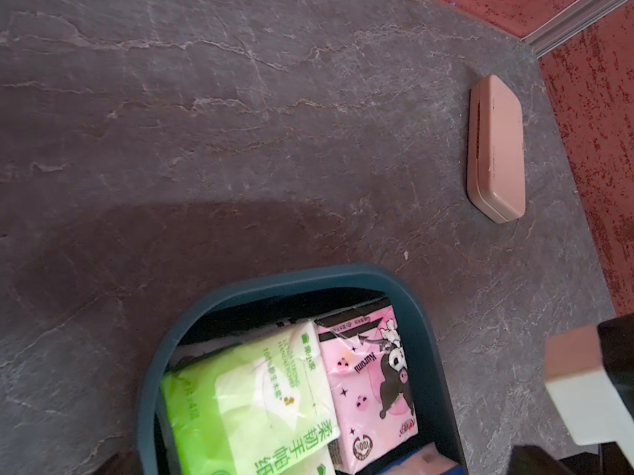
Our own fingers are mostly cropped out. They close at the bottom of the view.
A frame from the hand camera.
> depth of the pink case located at (497, 139)
I need it in centimetres. No need to be exact. Reply in plain English.
The range from the camera to the pink case located at (497, 139) is 42 centimetres.
> Does reaching the pink case located at (497, 139) mean moving the hand left or right? Reply in plain English.
To reach the pink case located at (497, 139), the hand has to go right.
